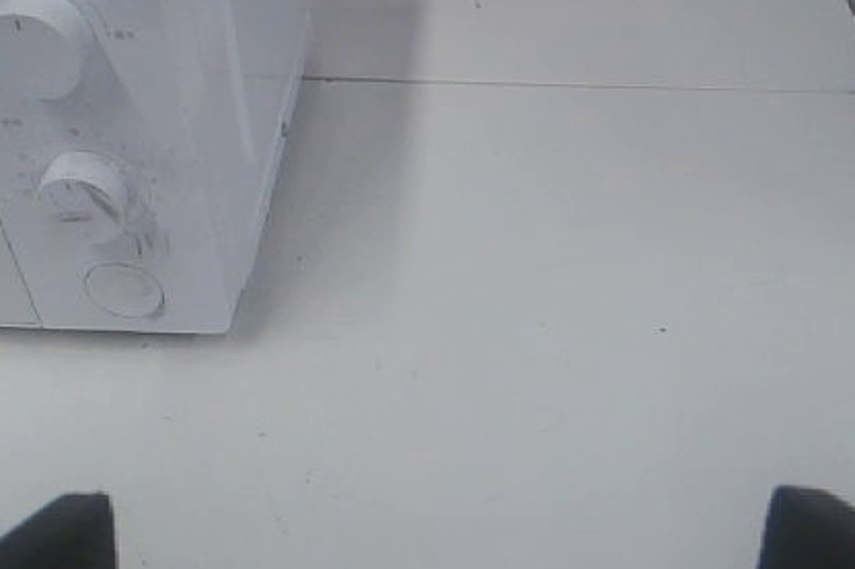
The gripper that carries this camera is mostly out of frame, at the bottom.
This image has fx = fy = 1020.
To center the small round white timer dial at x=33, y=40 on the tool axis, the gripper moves 13.8 centimeters to the left and 2.7 centimeters up.
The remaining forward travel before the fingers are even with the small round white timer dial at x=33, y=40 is 27.8 centimeters.
